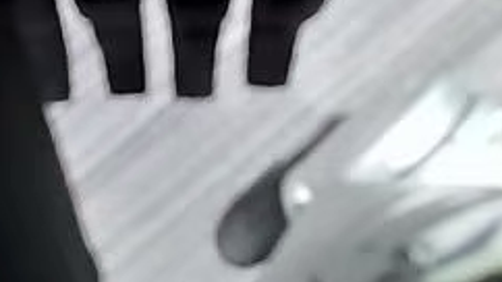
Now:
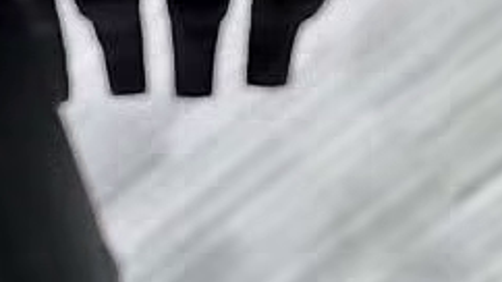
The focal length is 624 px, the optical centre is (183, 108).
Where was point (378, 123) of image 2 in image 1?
out of view
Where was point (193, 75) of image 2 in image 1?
on the gripper
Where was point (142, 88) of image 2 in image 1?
on the gripper
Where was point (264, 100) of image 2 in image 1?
out of view
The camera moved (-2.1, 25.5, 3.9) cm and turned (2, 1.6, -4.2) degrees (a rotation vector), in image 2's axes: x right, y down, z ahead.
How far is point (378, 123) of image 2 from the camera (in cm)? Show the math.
Match in image 1: out of view, so can't triangulate
Estimated depth ≈ 58.2 cm
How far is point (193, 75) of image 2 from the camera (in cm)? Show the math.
Match in image 1: it moves with the camera, so can't triangulate
Estimated depth ≈ 17.0 cm
